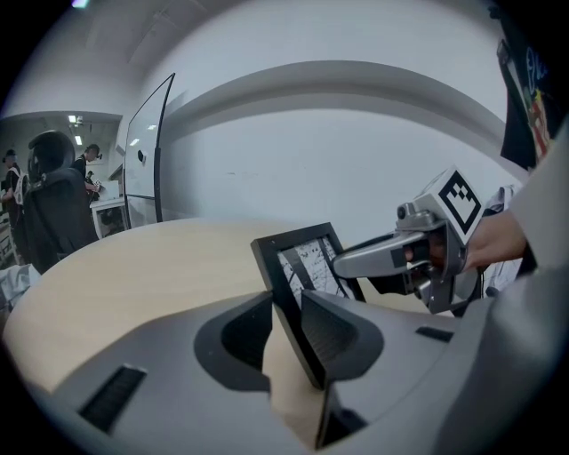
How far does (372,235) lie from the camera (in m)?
0.58

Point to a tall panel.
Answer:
(146, 151)

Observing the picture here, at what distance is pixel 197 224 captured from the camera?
577mm

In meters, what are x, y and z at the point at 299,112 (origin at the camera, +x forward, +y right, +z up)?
(0.562, 0.074, 0.590)

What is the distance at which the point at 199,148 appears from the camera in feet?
2.78

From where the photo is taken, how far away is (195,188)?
37.65 inches

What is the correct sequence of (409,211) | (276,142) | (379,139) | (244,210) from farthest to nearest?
(244,210)
(276,142)
(379,139)
(409,211)

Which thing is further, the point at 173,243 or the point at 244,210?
the point at 244,210

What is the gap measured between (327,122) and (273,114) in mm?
303

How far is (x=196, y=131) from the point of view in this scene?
81.6 cm

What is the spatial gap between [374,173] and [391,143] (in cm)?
17.1

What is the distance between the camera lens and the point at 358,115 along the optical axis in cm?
47.2

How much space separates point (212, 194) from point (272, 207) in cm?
49.5

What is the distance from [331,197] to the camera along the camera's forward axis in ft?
2.02

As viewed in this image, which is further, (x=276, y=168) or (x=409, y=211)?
(x=276, y=168)

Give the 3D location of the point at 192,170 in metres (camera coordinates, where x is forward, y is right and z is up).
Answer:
(0.923, -0.756, 0.466)

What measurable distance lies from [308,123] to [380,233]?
2.117ft

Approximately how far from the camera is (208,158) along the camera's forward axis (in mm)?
834
